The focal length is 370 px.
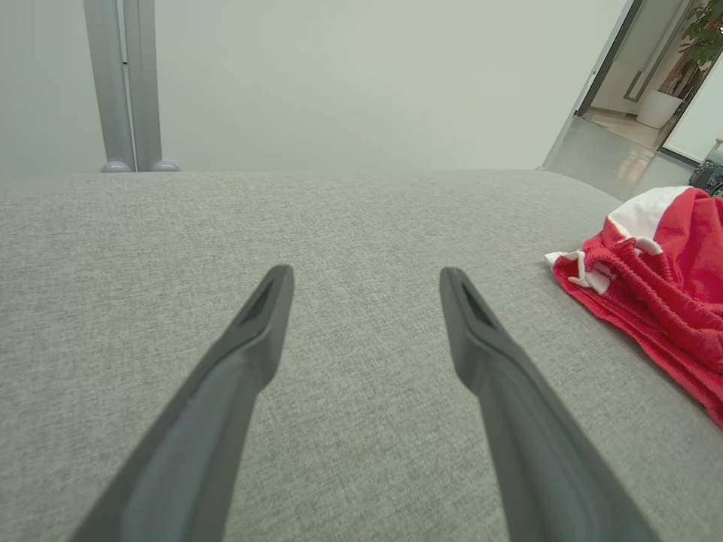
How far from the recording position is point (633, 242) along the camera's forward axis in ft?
0.790

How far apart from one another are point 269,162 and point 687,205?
1.851 ft

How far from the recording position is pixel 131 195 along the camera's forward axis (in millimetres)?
236

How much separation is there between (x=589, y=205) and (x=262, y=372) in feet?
1.561

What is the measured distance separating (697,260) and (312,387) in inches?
10.66

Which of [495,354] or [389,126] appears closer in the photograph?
[495,354]

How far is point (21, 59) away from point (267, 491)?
569 millimetres

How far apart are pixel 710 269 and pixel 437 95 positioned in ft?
1.983

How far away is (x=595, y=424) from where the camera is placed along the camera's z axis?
172mm

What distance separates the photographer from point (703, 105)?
3.114 meters

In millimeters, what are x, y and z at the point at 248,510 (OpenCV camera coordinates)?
(-35, 73, 112)

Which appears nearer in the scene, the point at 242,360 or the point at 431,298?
the point at 242,360

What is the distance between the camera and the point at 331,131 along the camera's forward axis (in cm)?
65.8

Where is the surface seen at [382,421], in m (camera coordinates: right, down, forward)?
(0.008, 0.059, 0.145)

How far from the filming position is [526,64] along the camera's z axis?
0.784 metres

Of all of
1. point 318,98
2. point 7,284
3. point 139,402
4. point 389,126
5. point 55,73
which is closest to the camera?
point 139,402

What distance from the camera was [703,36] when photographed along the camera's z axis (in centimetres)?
324.5

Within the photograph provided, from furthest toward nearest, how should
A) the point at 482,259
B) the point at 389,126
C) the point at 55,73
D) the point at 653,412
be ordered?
the point at 389,126
the point at 55,73
the point at 482,259
the point at 653,412

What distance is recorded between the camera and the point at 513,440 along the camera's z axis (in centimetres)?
6.4

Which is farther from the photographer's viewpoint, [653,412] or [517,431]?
[653,412]

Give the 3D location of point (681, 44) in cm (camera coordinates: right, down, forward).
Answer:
(315.9, -223.6, 342.7)

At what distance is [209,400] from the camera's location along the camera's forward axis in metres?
0.065

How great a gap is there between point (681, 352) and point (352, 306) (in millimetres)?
199
